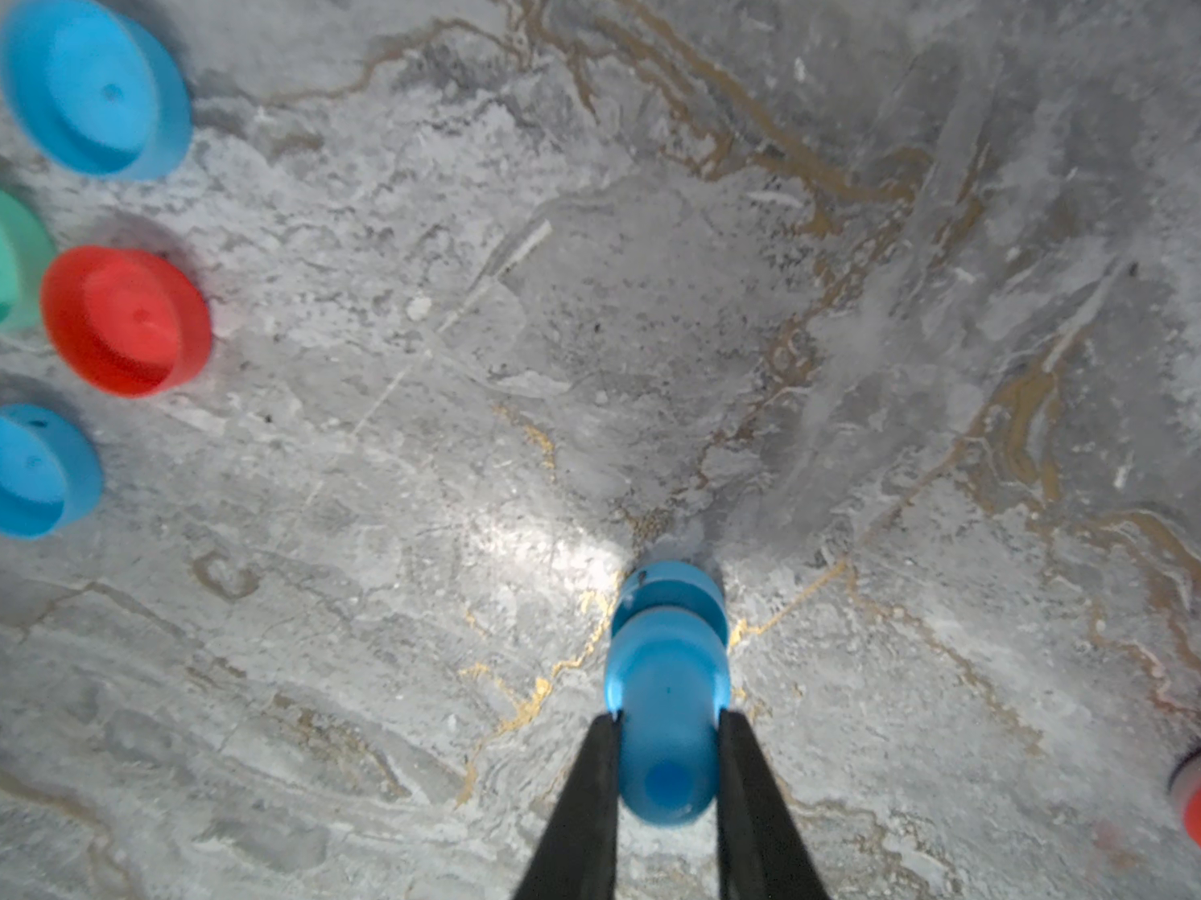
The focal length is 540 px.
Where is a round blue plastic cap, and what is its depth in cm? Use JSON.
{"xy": [94, 88], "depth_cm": 9.5}
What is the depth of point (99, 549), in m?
0.123
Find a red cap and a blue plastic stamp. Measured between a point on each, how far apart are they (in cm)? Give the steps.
Red cap: at (126, 316), depth: about 10.7 cm
Blue plastic stamp: at (668, 667), depth: about 9.6 cm
Gap in the image plane: about 12.3 cm
Depth gap = 10.7 - 9.6 = 1.1 cm
Straight-line distance = sqrt(gap in the image plane^2 + depth gap^2) = sqrt(12.3^2 + 1.1^2) = 12.3 cm
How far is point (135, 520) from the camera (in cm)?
12.1
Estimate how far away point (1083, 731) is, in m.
0.135
